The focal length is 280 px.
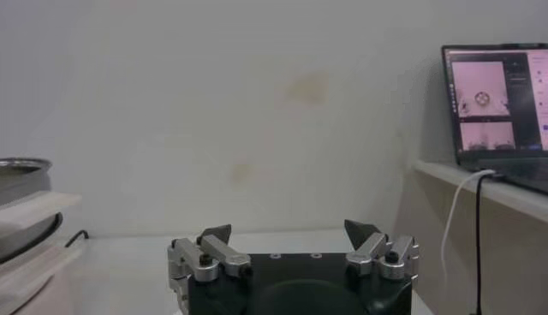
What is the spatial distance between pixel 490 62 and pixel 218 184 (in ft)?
2.136

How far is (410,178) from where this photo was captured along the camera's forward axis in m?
0.673

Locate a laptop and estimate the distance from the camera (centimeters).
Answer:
(501, 94), 60.4 centimeters

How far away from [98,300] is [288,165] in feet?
1.376

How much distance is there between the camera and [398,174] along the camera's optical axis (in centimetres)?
66.8

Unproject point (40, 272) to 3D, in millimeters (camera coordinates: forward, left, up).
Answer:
(282, 237, -112)

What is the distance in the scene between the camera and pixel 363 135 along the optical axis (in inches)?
25.26

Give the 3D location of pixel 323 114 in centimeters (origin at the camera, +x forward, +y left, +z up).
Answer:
(62.5, -10.1, 10.2)

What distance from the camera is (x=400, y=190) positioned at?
67.6 cm

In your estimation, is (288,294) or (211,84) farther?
(211,84)

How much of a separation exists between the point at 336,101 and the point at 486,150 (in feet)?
1.058

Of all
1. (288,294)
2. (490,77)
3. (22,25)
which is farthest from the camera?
(490,77)

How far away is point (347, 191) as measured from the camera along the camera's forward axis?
2.176 ft

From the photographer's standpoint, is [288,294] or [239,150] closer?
[288,294]

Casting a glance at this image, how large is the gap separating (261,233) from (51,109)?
50.4 centimetres

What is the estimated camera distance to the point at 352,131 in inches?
25.11

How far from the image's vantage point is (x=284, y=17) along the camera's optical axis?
22.88 inches

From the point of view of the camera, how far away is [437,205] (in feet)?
2.276
